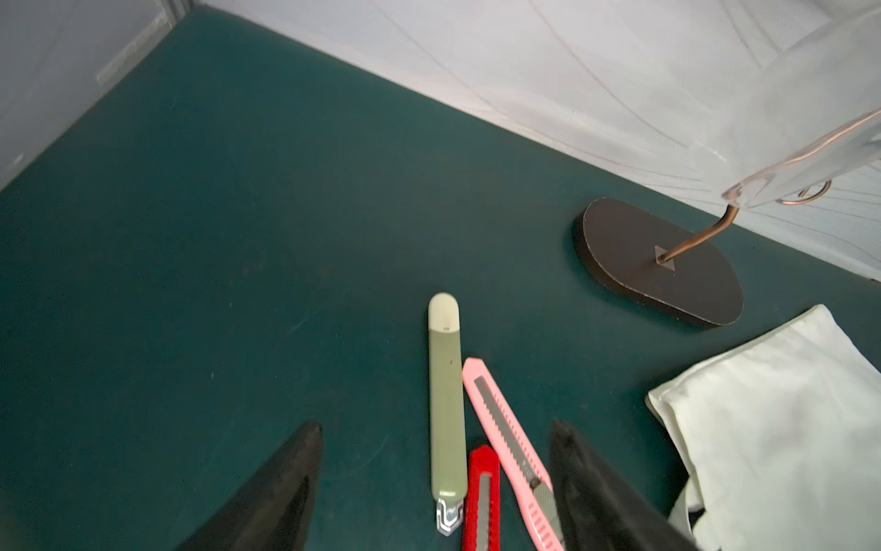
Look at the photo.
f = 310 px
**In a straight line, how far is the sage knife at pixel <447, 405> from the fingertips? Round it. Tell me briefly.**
Around 16 centimeters to the sage knife at pixel <447, 405>.

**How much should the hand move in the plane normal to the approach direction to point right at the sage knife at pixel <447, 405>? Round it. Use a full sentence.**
It's 1 centimeter to the right and 11 centimeters down in the gripper's frame.

